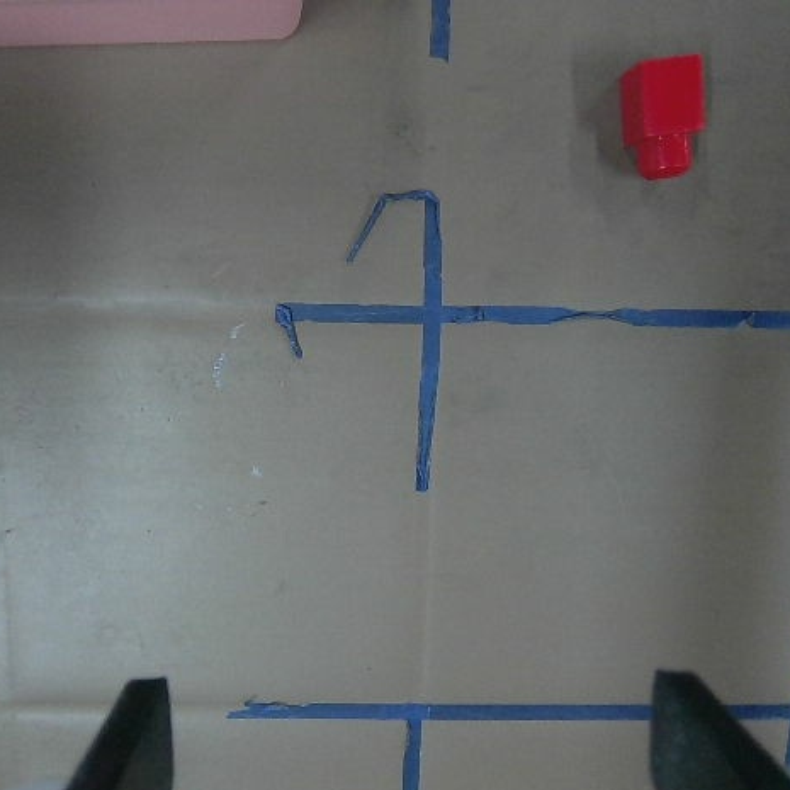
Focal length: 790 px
[INFO] distance from fingertips to the small red one-stud plastic brick: 344 millimetres
